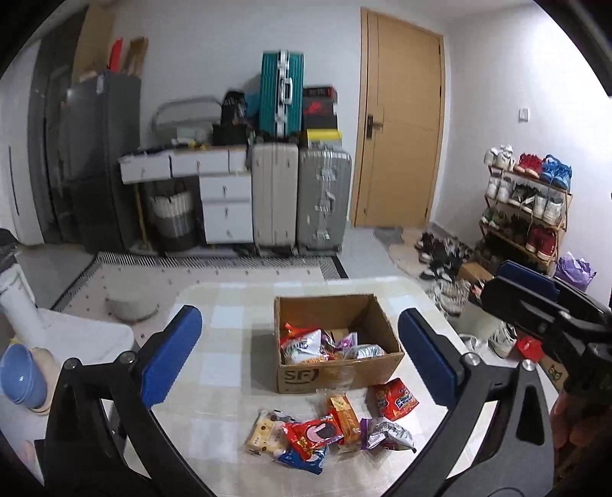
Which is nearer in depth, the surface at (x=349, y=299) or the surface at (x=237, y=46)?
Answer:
surface at (x=349, y=299)
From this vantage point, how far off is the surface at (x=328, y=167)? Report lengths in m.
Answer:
1.66
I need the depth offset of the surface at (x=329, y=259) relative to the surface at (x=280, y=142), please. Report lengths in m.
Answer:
0.30
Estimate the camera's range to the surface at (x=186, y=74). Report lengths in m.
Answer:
1.53
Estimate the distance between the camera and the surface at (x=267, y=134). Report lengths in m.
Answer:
1.63
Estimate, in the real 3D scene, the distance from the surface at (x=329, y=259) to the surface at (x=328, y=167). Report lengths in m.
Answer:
0.75
